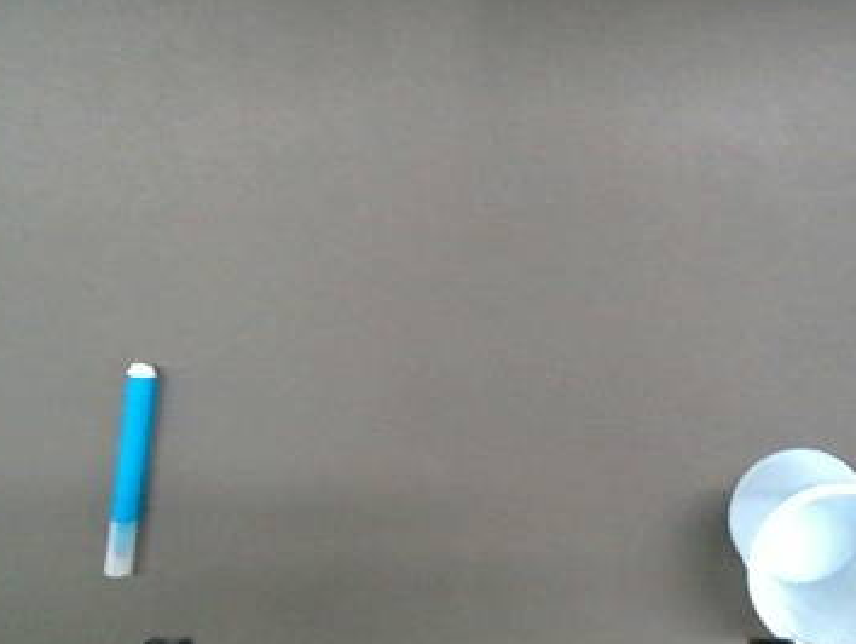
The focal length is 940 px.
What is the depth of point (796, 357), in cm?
54.1
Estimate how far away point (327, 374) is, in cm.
56.0
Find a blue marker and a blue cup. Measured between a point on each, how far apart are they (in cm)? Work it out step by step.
Blue marker: at (134, 466), depth ~ 56.8 cm
Blue cup: at (833, 565), depth ~ 54.3 cm
Gap across the image ~ 42.0 cm
Depth gap = 56.8 - 54.3 = 2.5 cm
Distance = sqrt(gap across the image**2 + depth gap**2) = sqrt(42.0**2 + 2.5**2) = 42.1 cm
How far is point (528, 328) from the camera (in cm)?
54.8
